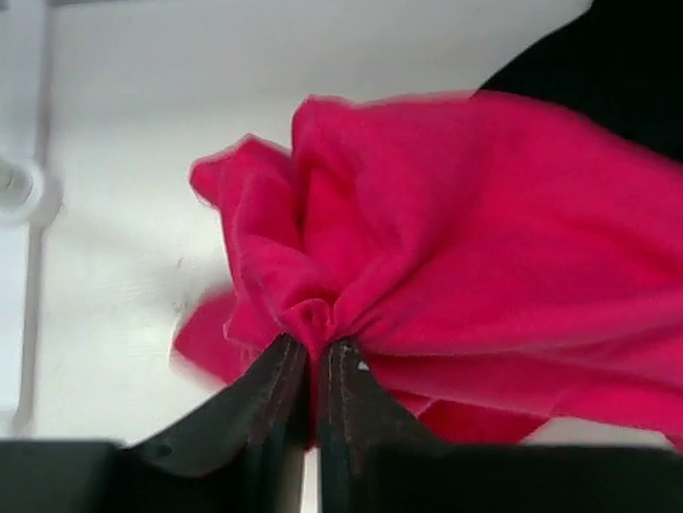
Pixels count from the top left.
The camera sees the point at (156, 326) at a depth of 42.3 centimetres.
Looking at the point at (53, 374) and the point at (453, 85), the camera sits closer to the point at (53, 374).
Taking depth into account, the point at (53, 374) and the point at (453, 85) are 40.4 centimetres apart.
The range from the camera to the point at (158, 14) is 50.1 centimetres.
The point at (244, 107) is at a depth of 47.9 centimetres.
